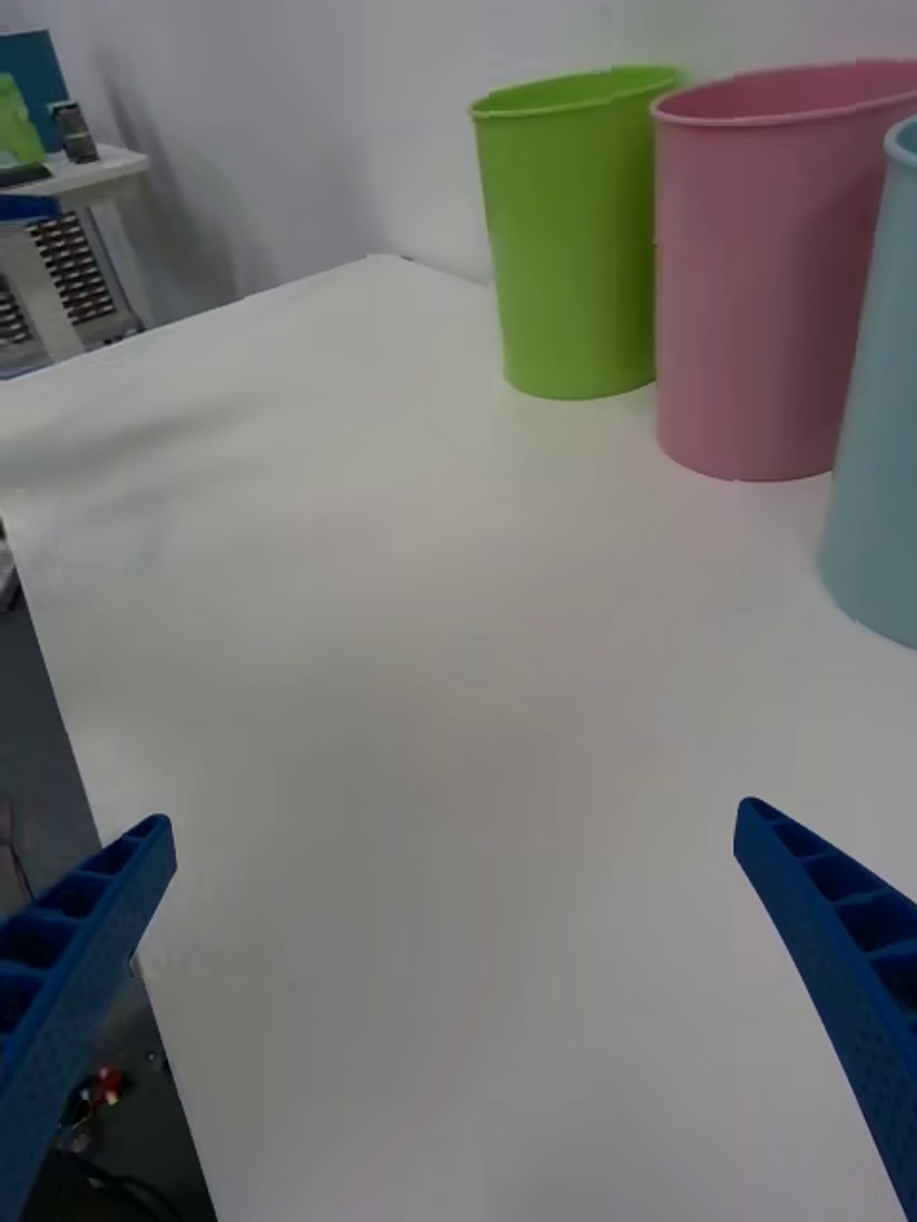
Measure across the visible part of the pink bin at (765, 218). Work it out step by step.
Physical size ≈ 26.6 cm
Edges: (784, 68), (791, 477)
Size in the image = sqrt((791 - 784)^2 + (477 - 68)^2) = 409 px
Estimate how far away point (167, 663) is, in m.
0.47
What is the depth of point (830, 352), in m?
0.46
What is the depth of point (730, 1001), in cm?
27.6
